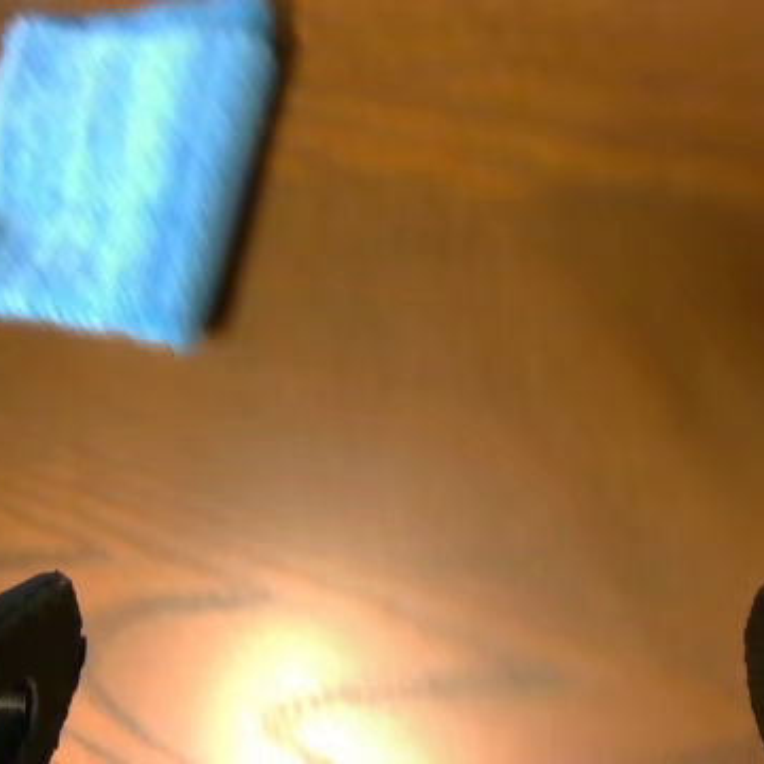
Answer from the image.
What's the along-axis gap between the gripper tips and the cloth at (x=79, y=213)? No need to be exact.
9 in ahead.
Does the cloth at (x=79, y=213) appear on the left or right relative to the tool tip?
Left, that's it.
